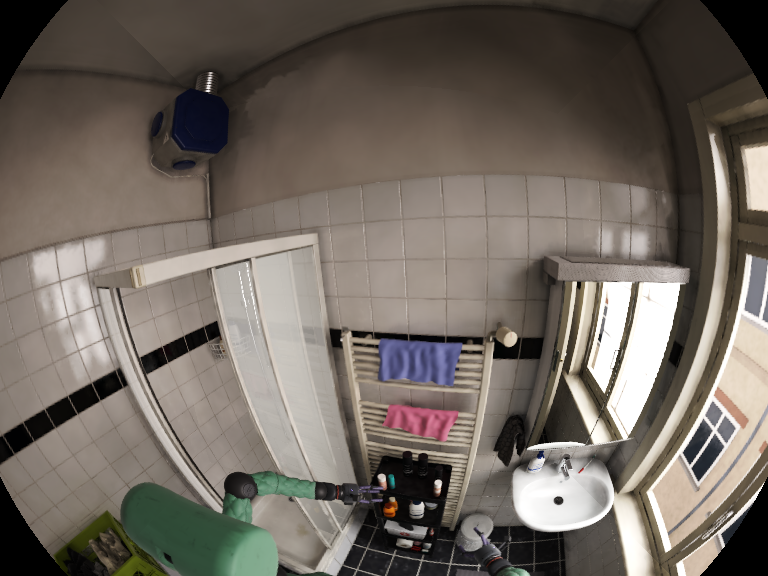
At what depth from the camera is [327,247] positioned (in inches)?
40.79

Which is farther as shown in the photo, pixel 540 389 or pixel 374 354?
pixel 374 354

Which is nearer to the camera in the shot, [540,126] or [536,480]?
[540,126]

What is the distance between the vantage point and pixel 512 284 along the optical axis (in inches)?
33.22

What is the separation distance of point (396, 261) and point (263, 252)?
0.477 metres

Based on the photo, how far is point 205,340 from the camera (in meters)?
1.217

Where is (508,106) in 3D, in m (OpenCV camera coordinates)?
(0.442, -0.645, 0.682)

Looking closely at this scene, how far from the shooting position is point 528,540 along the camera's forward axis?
3.238 feet

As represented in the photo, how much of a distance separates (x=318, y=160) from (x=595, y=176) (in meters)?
1.083

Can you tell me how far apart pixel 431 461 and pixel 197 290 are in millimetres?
1535

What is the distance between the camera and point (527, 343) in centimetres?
87.3

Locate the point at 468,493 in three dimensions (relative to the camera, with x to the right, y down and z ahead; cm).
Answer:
(51.9, 126.2, 117.1)

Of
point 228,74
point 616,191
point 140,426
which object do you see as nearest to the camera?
point 616,191

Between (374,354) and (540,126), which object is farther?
(374,354)

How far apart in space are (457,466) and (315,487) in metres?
0.692

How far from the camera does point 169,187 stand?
942mm

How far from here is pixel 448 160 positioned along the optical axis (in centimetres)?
81.0

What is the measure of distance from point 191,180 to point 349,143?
3.129 feet

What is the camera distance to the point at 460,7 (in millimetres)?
579

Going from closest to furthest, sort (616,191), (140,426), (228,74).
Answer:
(616,191)
(140,426)
(228,74)

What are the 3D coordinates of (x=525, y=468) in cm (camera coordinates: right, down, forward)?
(72.8, 92.8, 95.6)

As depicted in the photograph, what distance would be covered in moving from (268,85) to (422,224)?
1.075m

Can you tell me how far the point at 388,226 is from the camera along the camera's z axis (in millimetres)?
935
